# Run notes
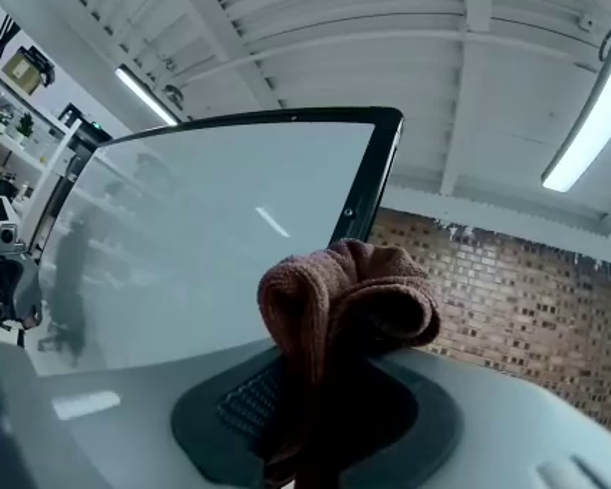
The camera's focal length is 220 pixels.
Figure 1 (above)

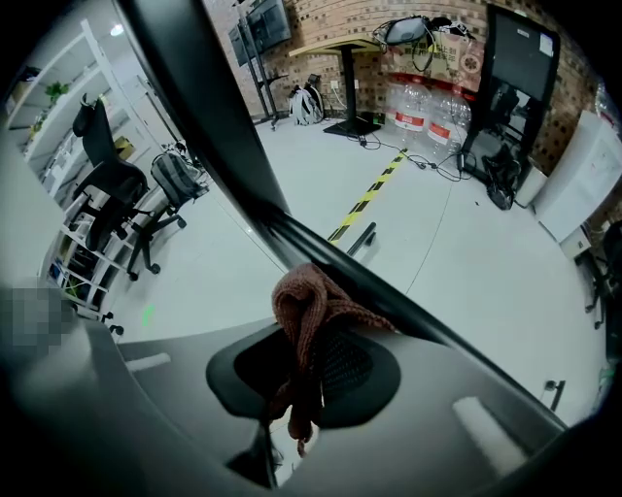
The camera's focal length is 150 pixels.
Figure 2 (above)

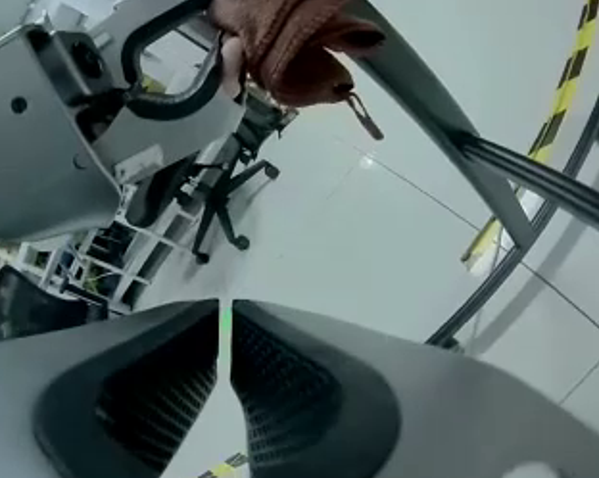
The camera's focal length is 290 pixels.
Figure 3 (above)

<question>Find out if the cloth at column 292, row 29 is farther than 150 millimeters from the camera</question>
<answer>No.</answer>
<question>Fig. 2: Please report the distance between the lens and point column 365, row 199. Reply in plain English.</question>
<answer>Its depth is about 617 millimeters.</answer>
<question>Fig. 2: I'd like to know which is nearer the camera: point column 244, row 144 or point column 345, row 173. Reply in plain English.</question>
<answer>Point column 244, row 144, I think.</answer>
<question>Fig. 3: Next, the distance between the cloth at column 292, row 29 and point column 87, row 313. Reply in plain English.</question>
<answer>Approximately 1545 millimeters.</answer>
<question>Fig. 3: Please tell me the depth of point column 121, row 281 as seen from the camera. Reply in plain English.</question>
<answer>Roughly 1896 millimeters.</answer>
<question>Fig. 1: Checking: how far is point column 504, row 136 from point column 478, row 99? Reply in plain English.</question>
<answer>About 338 millimeters.</answer>
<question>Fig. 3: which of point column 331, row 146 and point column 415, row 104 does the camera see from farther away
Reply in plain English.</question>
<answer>Point column 331, row 146, I'd say.</answer>
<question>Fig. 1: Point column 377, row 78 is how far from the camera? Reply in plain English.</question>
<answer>That's 1172 millimeters.</answer>
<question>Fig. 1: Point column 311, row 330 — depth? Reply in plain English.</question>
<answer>The camera is 84 millimeters from point column 311, row 330.</answer>
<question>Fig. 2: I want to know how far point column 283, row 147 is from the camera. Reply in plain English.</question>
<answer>Estimated at 1103 millimeters.</answer>
